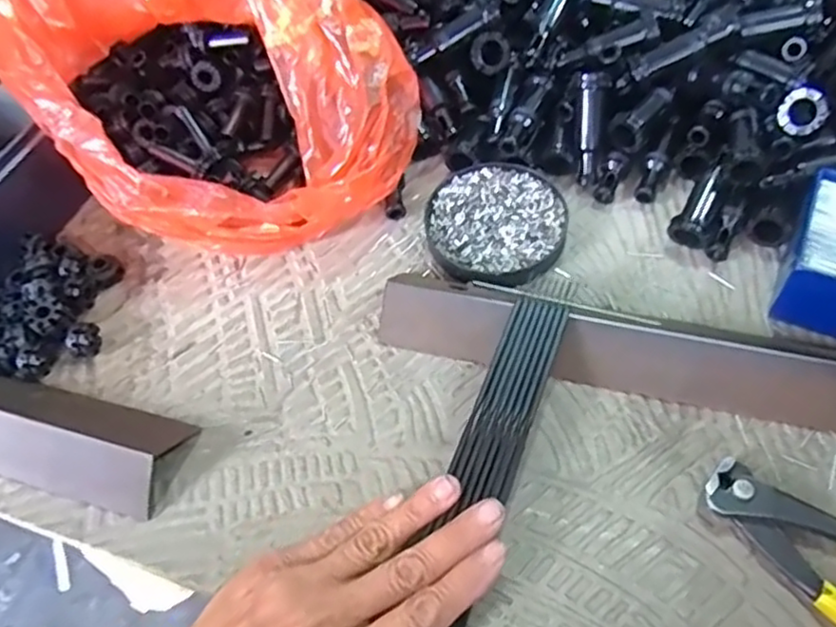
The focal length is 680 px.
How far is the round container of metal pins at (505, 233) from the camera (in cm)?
40.0
